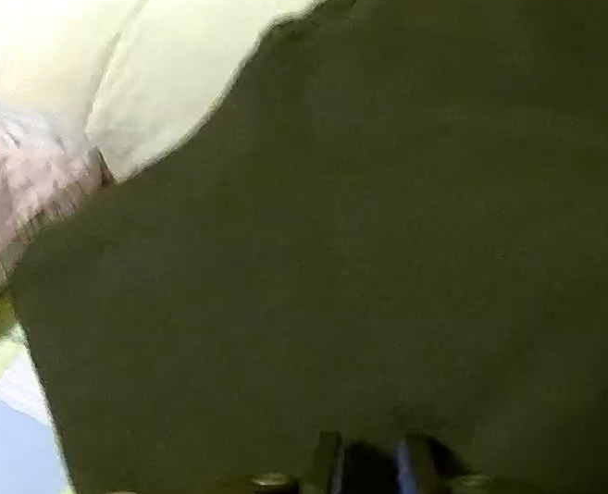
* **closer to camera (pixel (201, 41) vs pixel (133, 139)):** pixel (201, 41)
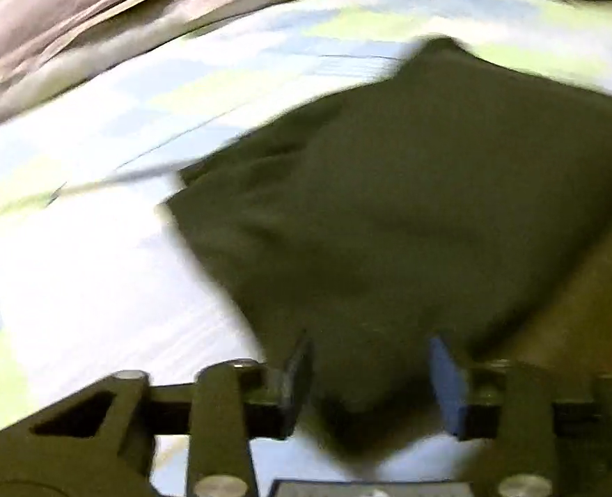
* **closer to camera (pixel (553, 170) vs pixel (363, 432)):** pixel (363, 432)
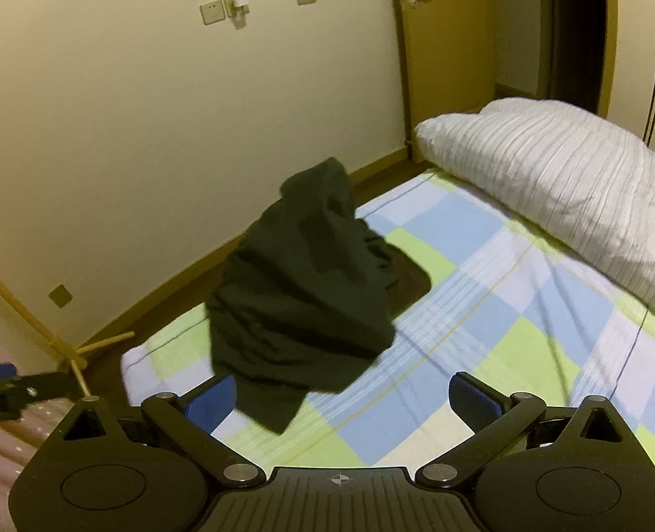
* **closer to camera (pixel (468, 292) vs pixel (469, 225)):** pixel (468, 292)
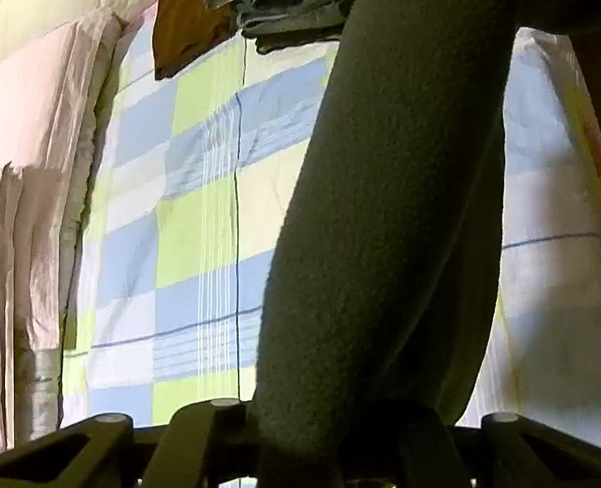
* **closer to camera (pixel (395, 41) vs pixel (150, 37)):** pixel (395, 41)
